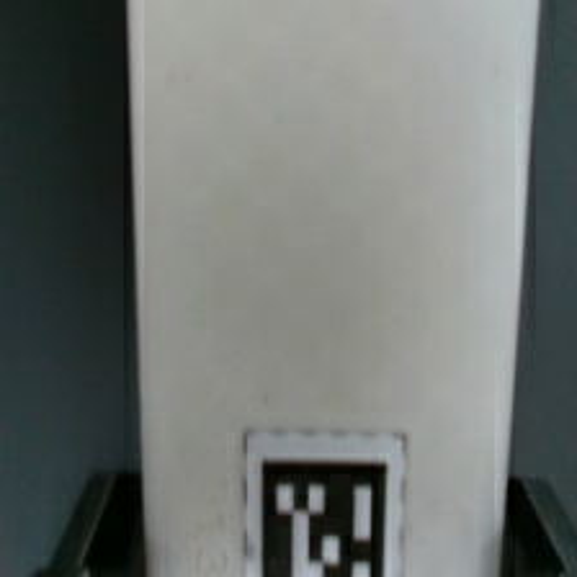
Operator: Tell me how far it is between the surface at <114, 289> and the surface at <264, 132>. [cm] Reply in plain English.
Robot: The surface at <114, 289> and the surface at <264, 132> sit about 6.6 cm from each other.
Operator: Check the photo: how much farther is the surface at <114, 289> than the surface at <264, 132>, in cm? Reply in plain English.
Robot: The front-to-back separation from the surface at <264, 132> back to the surface at <114, 289> is 4.8 cm.
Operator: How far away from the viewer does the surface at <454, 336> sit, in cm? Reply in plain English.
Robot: The surface at <454, 336> is at a depth of 6.5 cm.
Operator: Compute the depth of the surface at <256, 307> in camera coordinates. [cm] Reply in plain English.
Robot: The camera is separated from the surface at <256, 307> by 6.4 cm.
